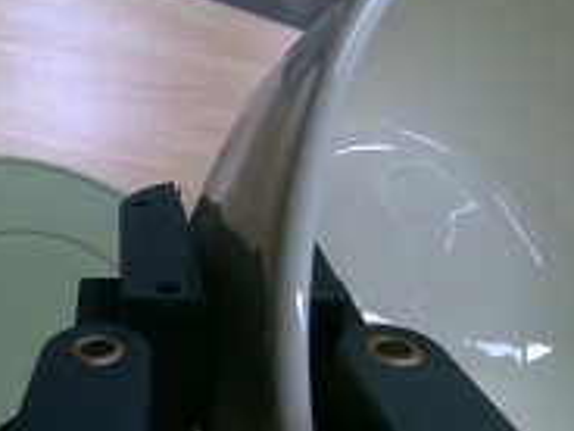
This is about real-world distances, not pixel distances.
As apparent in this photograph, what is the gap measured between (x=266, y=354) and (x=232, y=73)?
1.137 feet

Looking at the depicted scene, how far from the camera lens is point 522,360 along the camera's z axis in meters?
0.175

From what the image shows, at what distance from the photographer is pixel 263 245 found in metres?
0.077

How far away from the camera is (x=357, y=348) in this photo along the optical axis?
0.242 feet

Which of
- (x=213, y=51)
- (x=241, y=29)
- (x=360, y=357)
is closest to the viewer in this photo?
(x=360, y=357)

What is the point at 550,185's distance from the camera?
0.181 meters

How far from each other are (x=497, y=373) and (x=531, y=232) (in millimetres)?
36

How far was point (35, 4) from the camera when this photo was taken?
1.114ft

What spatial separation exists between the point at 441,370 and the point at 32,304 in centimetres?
17.8

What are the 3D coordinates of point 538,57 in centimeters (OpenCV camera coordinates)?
(5.5, -3.6, 16.7)

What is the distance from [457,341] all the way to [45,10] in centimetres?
27.6

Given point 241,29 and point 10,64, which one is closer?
point 10,64

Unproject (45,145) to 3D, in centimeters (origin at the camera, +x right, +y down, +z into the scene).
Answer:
(-10.3, -3.0, 27.6)

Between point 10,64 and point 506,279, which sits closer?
point 506,279

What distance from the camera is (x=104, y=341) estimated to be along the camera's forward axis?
0.071m

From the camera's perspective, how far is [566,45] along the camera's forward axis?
16.5 centimetres

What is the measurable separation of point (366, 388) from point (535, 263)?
0.404 ft

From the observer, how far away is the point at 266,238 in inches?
3.03

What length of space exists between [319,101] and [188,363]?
34mm

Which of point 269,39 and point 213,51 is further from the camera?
point 269,39

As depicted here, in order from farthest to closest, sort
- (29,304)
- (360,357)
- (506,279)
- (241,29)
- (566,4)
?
(241,29) > (29,304) > (506,279) > (566,4) > (360,357)

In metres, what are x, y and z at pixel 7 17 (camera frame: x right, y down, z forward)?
(-0.139, -0.100, 0.318)

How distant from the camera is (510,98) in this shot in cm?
17.3
